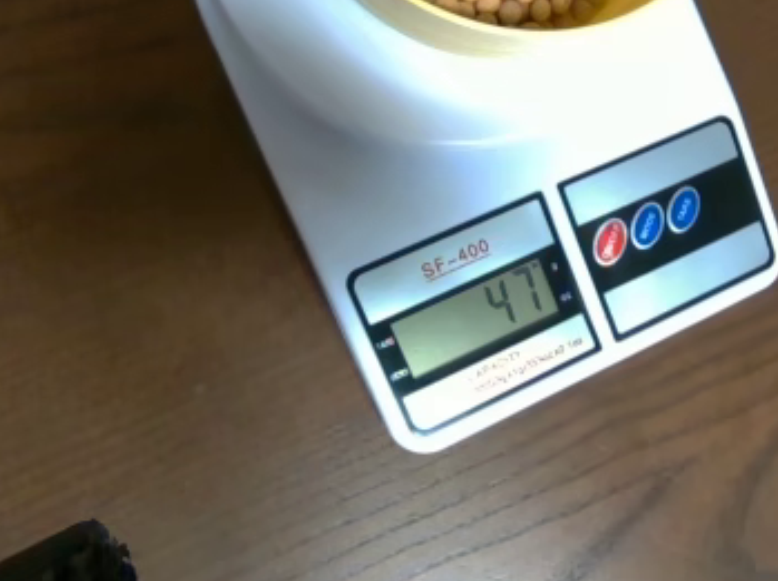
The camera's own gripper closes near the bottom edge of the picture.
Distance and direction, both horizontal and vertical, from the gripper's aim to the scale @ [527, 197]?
1.6 cm to the right / 0.7 cm up
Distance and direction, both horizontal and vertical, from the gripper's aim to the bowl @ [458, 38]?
0.4 cm to the left / 5.7 cm up
